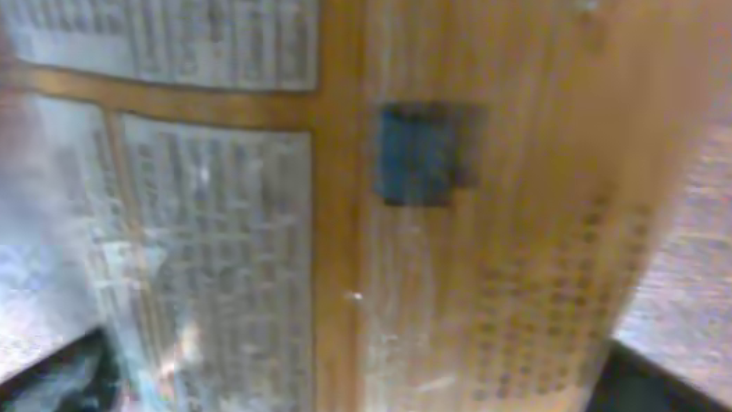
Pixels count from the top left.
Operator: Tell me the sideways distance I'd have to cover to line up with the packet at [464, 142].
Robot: Right by 0.4in.
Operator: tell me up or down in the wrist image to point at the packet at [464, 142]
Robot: Up.
